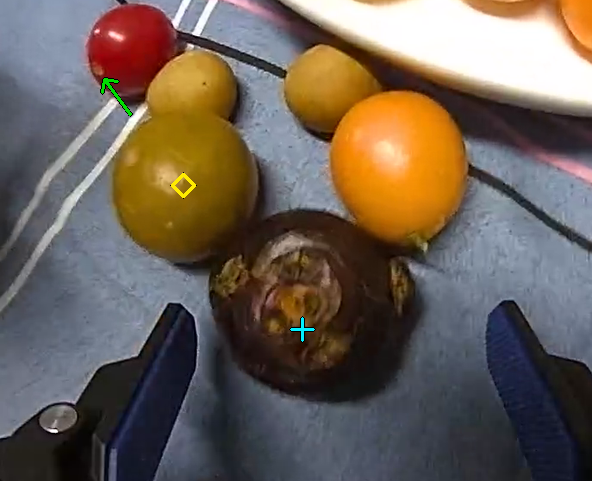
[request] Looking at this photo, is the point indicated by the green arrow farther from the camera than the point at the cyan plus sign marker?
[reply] Yep
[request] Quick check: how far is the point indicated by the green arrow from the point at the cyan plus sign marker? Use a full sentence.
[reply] Measured in 3D, the distance from the point indicated by the green arrow to the point at the cyan plus sign marker is 10.6 centimetres.
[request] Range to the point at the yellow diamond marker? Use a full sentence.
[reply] The depth of the point at the yellow diamond marker is 12.3 centimetres.
